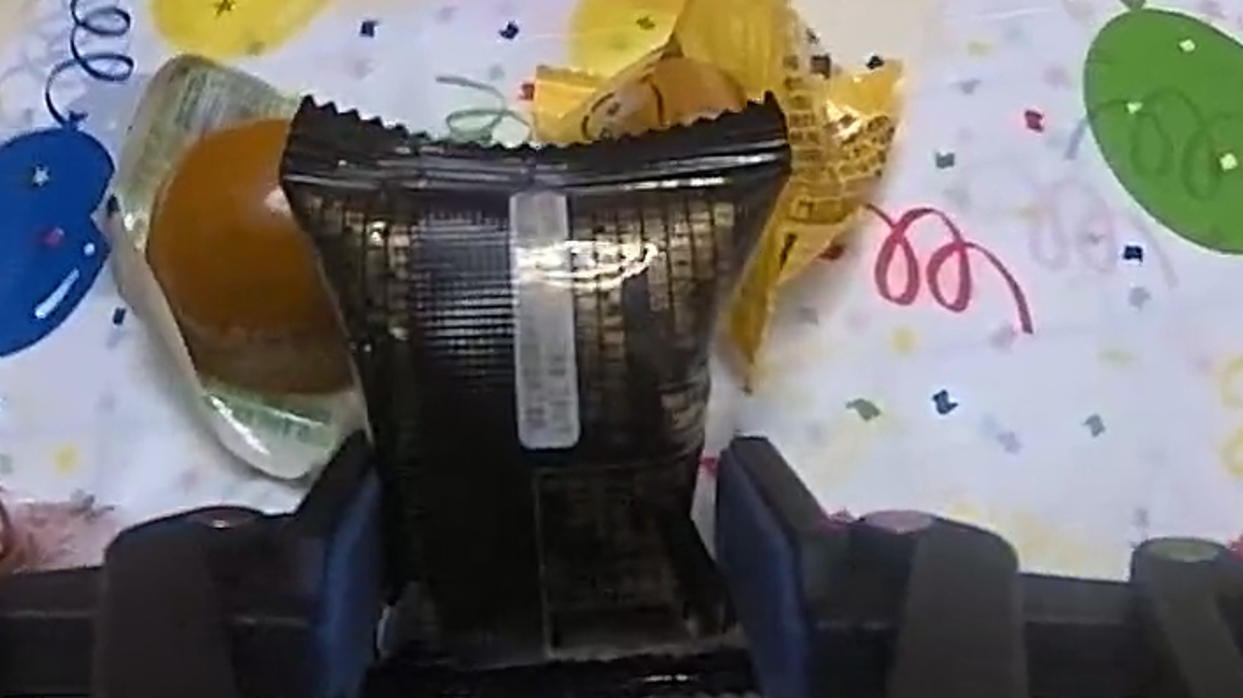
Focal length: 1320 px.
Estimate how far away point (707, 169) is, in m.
0.129
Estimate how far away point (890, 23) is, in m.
0.222
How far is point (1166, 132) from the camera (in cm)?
20.5
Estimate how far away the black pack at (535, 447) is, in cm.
13.5
